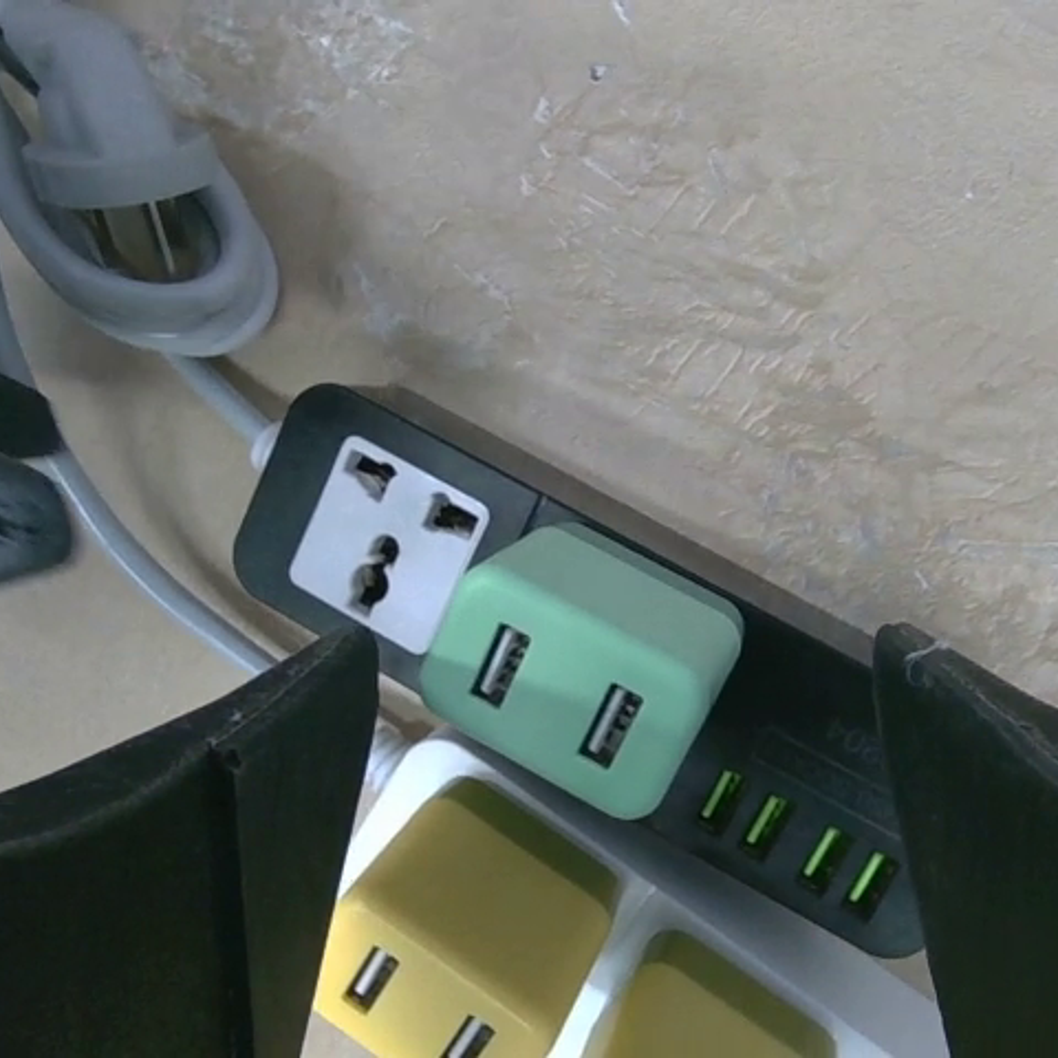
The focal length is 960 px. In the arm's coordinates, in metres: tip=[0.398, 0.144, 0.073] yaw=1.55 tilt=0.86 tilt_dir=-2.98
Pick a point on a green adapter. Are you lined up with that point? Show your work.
Green adapter: pixel (587, 644)
Spot straight below the gripper: (624, 642)
Offset right in the image: about -0.001 m
Offset up in the image: about 0.003 m
Image right, in the arm's axes = (cos(yaw), sin(yaw)) = (cos(1.55), sin(1.55)) = (0.021, 1.000)
Image up, in the arm's axes = (-sin(yaw), cos(yaw)) = (-1.000, 0.021)
Move = offset right * image right + offset up * image up = -0.001 * (0.021, 1.000) + 0.003 * (-1.000, 0.021) = (-0.003, -0.001) m
New position = tip + move = (0.398, 0.144) + (-0.003, -0.001) = (0.395, 0.143) m
Distance to move = sqrt((-0.003)^2 + (-0.001)^2) = 0.003 m
Lined up (within 0.02 m)? 0.003 < 0.02, so yes
